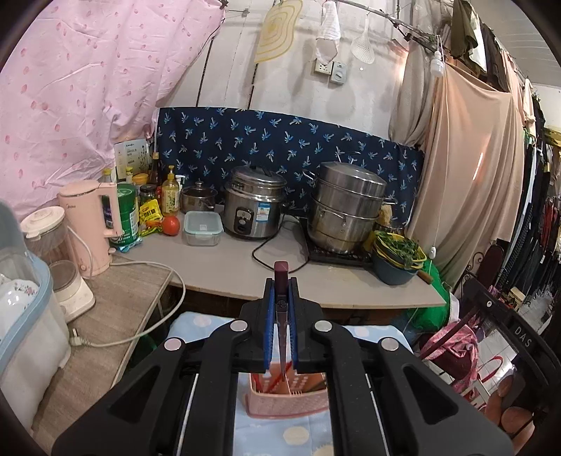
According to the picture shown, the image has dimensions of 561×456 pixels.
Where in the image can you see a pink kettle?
(93,225)

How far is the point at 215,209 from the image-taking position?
3.363 feet

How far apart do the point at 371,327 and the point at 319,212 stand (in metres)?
0.450

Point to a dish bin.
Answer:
(25, 316)

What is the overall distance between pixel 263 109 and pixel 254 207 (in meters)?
0.576

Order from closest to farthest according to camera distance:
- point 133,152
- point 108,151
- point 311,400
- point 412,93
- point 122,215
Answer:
point 311,400, point 122,215, point 108,151, point 133,152, point 412,93

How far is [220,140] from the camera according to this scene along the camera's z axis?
3.163 ft

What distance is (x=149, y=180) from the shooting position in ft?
2.813

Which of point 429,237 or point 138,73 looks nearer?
point 138,73

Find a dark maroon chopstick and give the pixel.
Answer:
(281, 274)

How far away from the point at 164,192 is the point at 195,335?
646mm

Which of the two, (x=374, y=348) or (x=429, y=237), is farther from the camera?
(x=429, y=237)

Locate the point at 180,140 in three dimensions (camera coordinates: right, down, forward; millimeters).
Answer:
(-517, -445, 956)

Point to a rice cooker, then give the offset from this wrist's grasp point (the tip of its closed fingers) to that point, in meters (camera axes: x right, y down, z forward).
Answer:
(254, 207), offset (-0.099, -0.110, 0.668)

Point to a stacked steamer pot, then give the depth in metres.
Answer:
(345, 207), 0.734 metres

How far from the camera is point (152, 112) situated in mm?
780

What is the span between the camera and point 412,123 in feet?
3.082

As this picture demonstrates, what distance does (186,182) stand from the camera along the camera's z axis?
105.5 cm

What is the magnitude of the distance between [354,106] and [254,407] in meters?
1.307

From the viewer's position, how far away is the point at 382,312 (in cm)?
82.1

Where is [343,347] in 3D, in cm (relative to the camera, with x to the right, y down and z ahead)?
(2.2, 4.2, 6.4)

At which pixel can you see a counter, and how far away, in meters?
(228,267), 0.686 meters

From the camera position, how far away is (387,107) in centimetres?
101.1
